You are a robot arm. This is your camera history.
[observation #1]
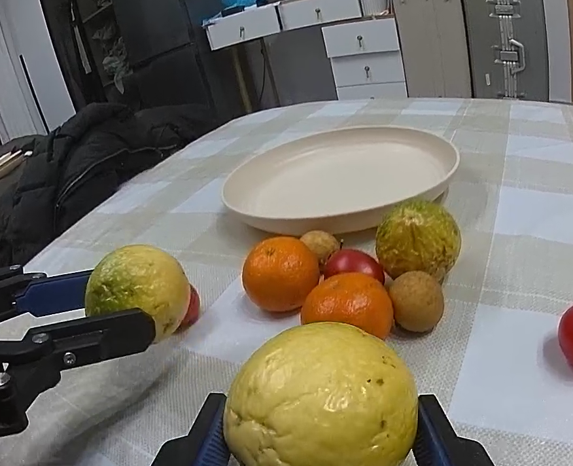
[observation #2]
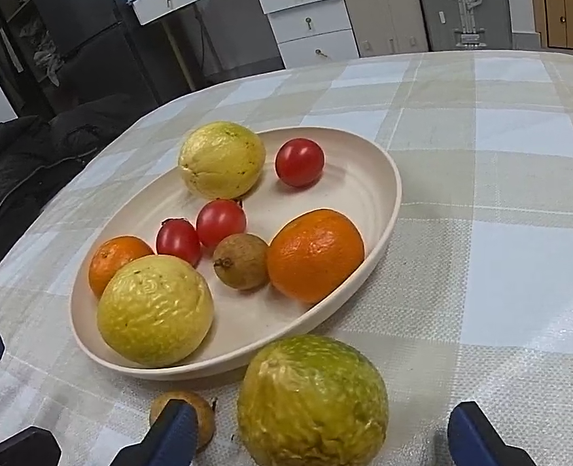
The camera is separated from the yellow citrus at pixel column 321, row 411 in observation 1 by 8.6 cm.
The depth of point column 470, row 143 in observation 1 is 38.6 cm.
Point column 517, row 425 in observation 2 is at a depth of 11.1 cm.
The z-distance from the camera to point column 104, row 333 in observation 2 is 16.2 cm.
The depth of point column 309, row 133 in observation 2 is 27.3 cm.
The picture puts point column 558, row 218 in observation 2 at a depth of 17.7 cm.
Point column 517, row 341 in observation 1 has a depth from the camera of 16.2 cm.
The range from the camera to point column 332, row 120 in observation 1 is 56.4 cm.
